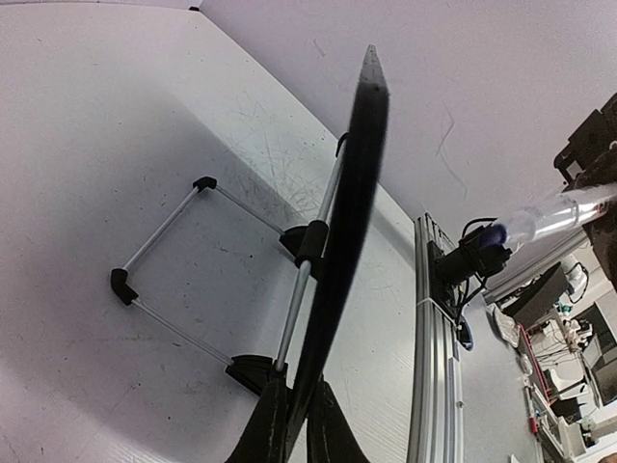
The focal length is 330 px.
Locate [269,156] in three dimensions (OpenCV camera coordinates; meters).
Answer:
(-0.042, -0.093, 0.438)

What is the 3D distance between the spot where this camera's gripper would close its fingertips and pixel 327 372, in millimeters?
201

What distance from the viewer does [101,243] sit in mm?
202

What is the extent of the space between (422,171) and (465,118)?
154mm

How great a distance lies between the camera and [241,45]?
26.52 inches

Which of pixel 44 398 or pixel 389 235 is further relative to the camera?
pixel 389 235

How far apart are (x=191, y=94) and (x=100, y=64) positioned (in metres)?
0.130

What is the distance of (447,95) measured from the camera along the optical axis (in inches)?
23.91

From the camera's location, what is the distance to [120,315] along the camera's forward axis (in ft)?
0.603

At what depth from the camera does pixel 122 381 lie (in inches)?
6.30

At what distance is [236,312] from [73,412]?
0.147 meters

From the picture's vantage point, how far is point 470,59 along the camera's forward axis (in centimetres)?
55.8

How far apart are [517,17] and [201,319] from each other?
763 mm

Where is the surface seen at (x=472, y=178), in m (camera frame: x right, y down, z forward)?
(0.390, -0.105, 0.669)

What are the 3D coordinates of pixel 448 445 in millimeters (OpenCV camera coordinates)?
(181, 267, 310)

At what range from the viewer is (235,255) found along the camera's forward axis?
0.290 metres

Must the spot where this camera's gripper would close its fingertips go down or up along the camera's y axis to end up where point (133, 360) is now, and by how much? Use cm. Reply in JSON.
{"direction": "down", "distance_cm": 3.1}

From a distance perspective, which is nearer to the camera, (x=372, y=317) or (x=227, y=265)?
(x=227, y=265)

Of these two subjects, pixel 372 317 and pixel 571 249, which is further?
pixel 571 249

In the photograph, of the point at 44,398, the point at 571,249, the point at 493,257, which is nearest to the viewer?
the point at 44,398

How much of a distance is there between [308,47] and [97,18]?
1.438ft

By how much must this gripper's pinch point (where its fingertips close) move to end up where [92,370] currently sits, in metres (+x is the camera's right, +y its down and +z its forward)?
(-0.120, 0.032, 0.057)

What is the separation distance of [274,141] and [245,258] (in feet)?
0.782

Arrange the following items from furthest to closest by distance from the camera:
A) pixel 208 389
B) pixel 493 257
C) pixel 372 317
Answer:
pixel 493 257 > pixel 372 317 > pixel 208 389

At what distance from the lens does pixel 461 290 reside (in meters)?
0.593

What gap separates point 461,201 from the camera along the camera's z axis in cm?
69.9

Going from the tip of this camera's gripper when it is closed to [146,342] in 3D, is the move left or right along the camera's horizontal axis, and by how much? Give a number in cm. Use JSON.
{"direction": "left", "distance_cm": 9.9}
